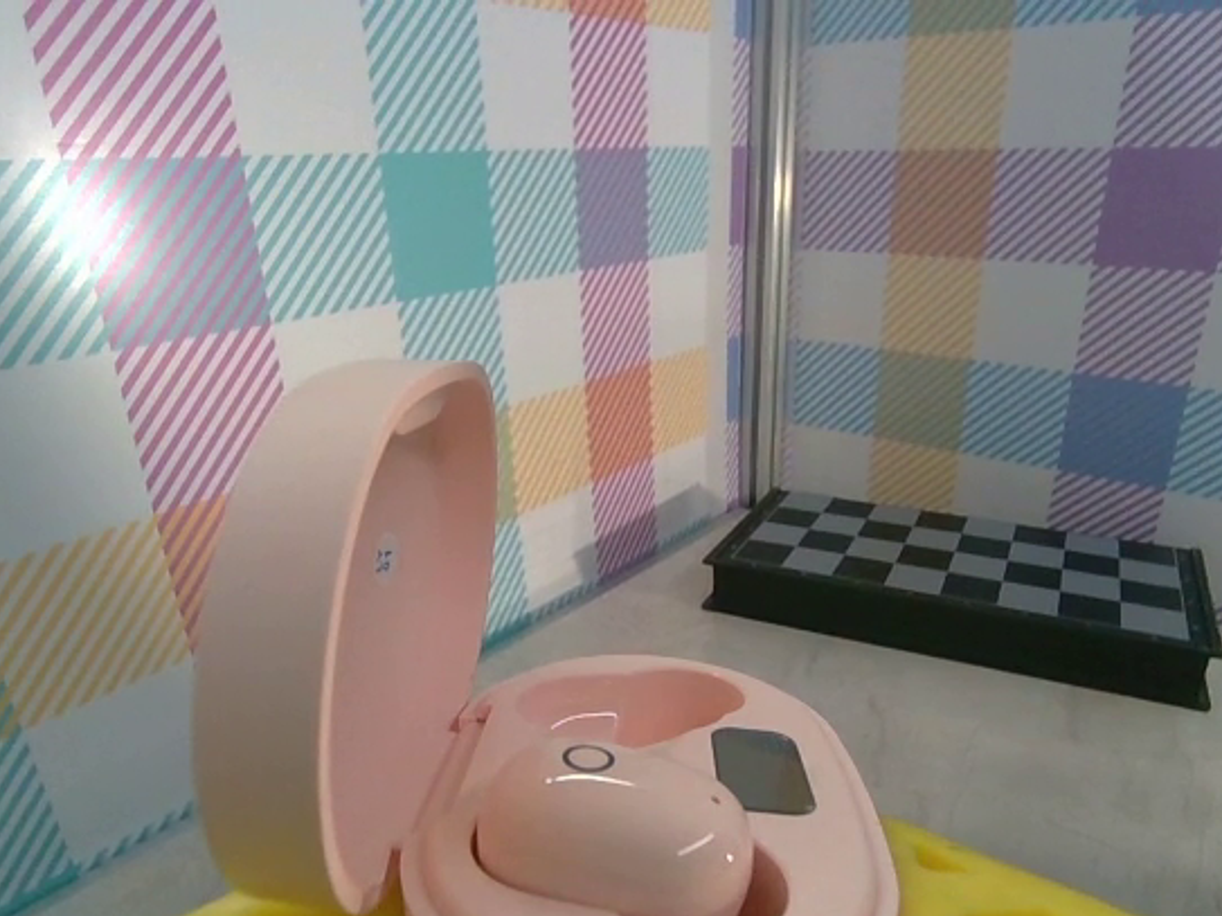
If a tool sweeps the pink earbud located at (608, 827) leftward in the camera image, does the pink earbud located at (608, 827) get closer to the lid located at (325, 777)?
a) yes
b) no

a

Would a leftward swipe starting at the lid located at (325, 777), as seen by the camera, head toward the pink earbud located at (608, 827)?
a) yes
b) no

b

